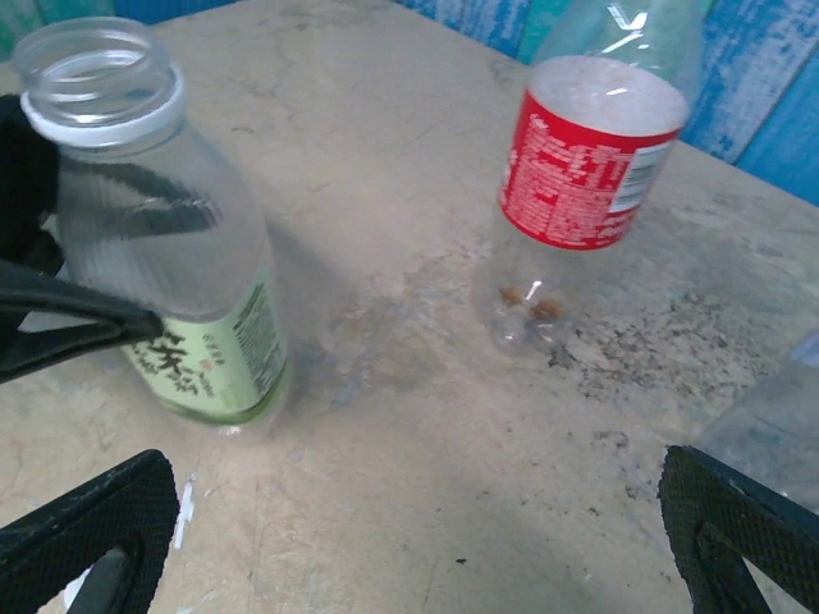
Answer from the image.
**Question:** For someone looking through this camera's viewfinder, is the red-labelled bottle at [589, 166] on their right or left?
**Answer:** right

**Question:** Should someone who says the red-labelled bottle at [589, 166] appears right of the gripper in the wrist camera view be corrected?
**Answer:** no

